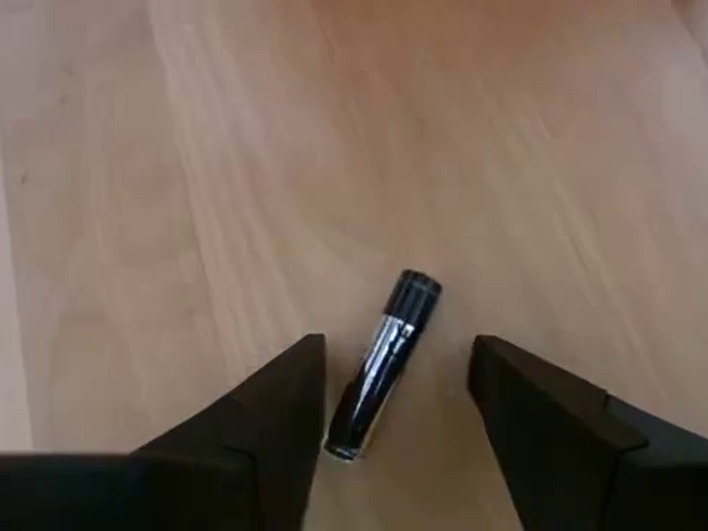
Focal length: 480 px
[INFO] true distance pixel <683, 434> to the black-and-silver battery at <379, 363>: 0.055 m.
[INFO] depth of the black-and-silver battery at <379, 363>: 0.100 m.
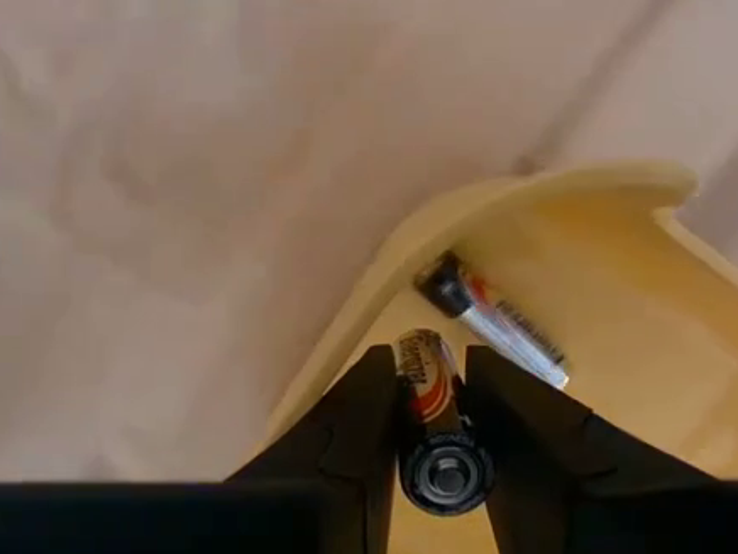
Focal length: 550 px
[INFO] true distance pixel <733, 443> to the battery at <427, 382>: 0.154 m.
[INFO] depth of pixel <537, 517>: 0.065 m.
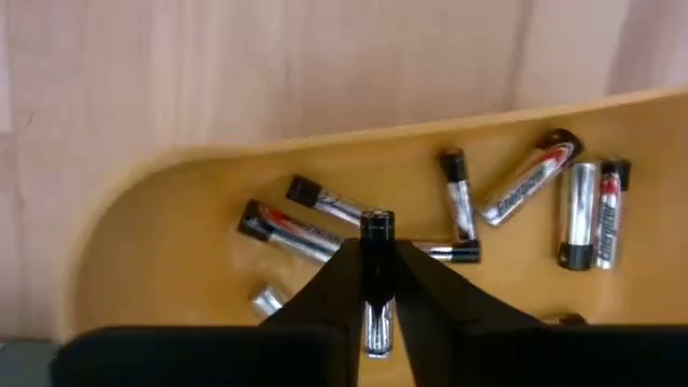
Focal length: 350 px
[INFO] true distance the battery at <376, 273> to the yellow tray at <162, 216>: 0.092 m.
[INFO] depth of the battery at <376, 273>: 0.098 m.
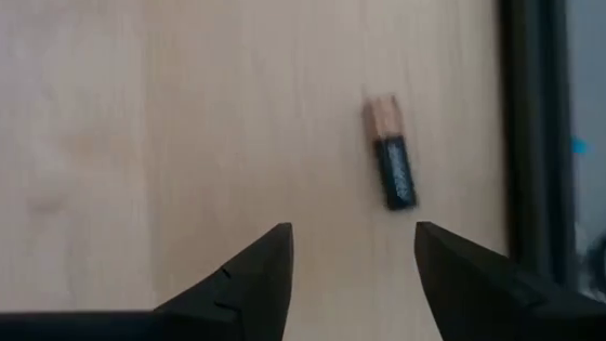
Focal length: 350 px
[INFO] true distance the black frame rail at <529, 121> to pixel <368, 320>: 0.110 m.
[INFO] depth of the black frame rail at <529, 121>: 0.145 m.
